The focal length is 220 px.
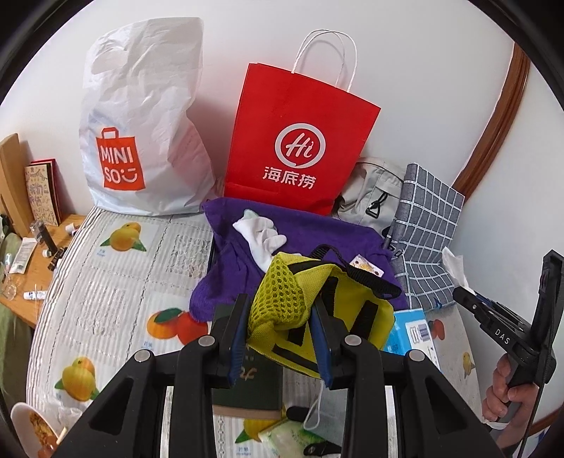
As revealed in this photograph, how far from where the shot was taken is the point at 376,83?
337 millimetres

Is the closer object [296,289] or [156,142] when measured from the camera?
[296,289]

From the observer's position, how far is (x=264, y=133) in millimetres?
313

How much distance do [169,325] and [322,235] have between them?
0.319 meters

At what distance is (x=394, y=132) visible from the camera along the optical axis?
0.428 meters

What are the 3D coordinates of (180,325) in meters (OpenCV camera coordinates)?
(-0.126, 0.104, 0.246)

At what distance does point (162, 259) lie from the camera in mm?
298

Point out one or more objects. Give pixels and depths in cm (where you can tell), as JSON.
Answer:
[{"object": "fruit-print tablecloth", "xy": [123, 282], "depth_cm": 25.2}, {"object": "red paper bag", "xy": [300, 140], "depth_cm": 32.4}, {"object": "white Miniso bag", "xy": [140, 123], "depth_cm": 19.5}, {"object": "yellow mesh pouch", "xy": [300, 310]}]

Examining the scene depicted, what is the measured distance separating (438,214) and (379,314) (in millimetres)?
447

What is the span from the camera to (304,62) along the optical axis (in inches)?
12.04

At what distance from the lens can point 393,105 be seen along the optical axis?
37.4 cm

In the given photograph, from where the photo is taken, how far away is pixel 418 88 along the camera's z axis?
1.085 feet

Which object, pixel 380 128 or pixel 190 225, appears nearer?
pixel 190 225

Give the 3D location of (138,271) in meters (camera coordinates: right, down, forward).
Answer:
(-0.206, 0.040, 0.270)

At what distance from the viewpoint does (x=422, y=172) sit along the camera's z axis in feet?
1.193

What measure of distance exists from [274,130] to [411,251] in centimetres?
38.4

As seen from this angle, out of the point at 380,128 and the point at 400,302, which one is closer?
the point at 400,302

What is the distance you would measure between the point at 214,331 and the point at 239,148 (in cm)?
32.1
